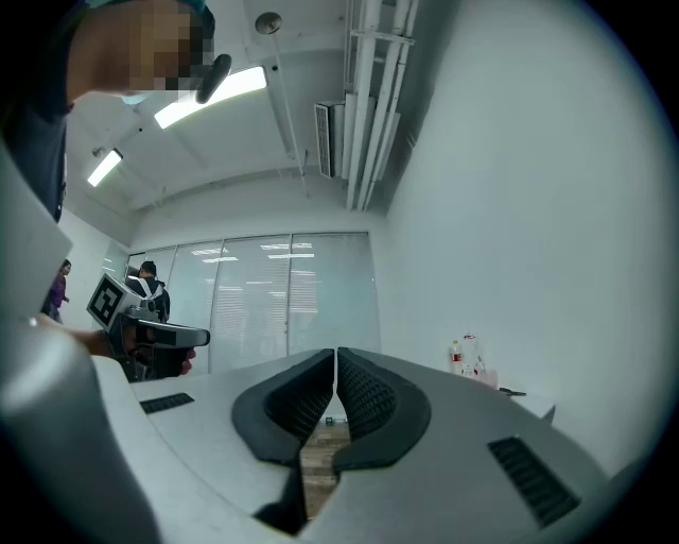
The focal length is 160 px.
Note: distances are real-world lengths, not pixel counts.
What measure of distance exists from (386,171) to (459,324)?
7.354 ft

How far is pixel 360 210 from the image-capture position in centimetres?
237.1

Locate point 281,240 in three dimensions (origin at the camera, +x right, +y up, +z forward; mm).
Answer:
(-824, 412, 2199)

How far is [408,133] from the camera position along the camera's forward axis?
131.3 cm

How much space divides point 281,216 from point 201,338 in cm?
242.4

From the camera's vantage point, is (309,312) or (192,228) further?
(192,228)

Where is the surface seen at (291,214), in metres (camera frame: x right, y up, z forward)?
(-0.739, 0.851, 2.337)

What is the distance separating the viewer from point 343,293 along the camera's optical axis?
77.85 inches

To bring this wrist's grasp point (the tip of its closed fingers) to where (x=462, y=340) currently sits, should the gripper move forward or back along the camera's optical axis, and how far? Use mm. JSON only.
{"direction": "forward", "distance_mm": 705}

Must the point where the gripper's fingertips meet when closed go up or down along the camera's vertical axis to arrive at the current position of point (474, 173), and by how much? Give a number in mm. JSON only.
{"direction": "up", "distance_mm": 588}

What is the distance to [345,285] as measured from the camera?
2.013 m

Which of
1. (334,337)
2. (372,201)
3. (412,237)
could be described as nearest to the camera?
(412,237)

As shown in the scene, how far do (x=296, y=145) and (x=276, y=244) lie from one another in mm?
1338

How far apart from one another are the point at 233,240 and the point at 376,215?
2.225 m

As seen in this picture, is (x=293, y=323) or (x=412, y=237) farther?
(x=293, y=323)

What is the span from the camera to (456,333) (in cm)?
86.9

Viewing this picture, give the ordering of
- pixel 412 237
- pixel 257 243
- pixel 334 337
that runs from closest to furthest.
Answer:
pixel 412 237
pixel 334 337
pixel 257 243

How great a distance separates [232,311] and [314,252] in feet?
4.487

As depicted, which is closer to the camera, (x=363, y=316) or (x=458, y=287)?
(x=458, y=287)

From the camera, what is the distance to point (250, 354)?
170.9cm

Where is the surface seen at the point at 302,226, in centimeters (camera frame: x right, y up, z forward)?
(-53.1, 62.2, 226.5)

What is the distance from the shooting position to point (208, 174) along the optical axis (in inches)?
81.34

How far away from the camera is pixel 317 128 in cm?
133.8

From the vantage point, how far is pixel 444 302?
1.032 meters

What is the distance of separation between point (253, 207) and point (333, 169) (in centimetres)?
148.6

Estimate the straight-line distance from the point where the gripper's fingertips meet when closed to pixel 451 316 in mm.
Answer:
1170

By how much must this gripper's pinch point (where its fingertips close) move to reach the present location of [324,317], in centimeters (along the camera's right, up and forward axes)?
(-17.6, -52.3, 177.9)
